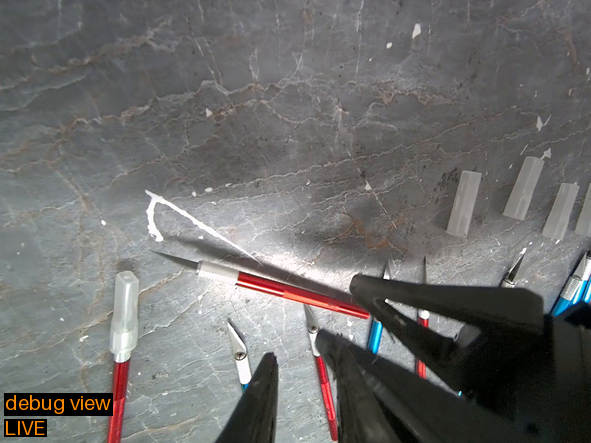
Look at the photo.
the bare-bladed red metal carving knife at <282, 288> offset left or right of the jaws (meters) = left: 0.015
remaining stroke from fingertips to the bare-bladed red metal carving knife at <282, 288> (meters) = 0.062
